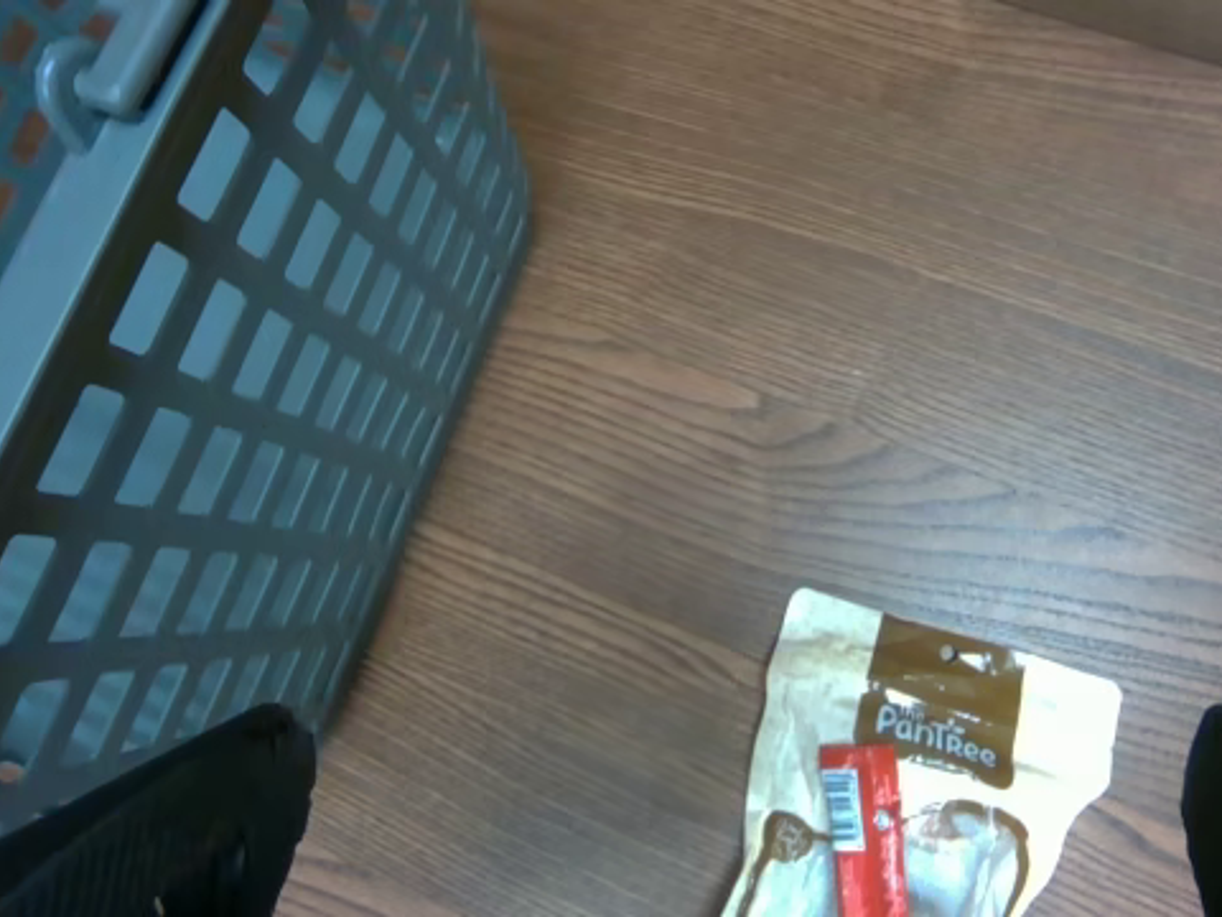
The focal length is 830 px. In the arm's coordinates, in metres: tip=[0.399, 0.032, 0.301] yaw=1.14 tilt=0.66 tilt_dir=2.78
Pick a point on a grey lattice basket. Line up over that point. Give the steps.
Grey lattice basket: pixel (184, 429)
Where the gripper would land: (764, 663)
Gap right in the image ≈ -0.150 m
Gap up in the image ≈ 0.064 m
Image right, in the arm's axes = (cos(yaw), sin(yaw)) = (cos(1.14), sin(1.14)) = (0.418, 0.909)
Image up, in the arm's axes = (-sin(yaw), cos(yaw)) = (-0.909, 0.418)
Move = gap right * image right + gap up * image up = -0.150 * (0.418, 0.909) + 0.064 * (-0.909, 0.418) = (-0.121, -0.110) m
Goal = tip + move = (0.399, 0.032) + (-0.121, -0.110) = (0.278, -0.078) m
Length of the move = sqrt((-0.121)^2 + (-0.110)^2) = 0.164 m
Lined up to begin with (within 0.02 m)? 0.164 >= 0.02, so no
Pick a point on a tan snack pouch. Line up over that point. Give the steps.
Tan snack pouch: pixel (994, 717)
Where the gripper would land: (764, 663)
Gap right in the image ≈ 0.103 m
Gap up in the image ≈ -0.022 m
Image right, in the arm's axes = (cos(yaw), sin(yaw)) = (cos(1.14), sin(1.14)) = (0.418, 0.909)
Image up, in the arm's axes = (-sin(yaw), cos(yaw)) = (-0.909, 0.418)
Move = gap right * image right + gap up * image up = 0.103 * (0.418, 0.909) + (-0.022) * (-0.909, 0.418) = (0.063, 0.084) m
Goal = tip + move = (0.399, 0.032) + (0.063, 0.084) = (0.462, 0.116) m
Length of the move = sqrt(0.063^2 + 0.084^2) = 0.105 m
Lined up to begin with (within 0.02 m)? 0.105 >= 0.02, so no
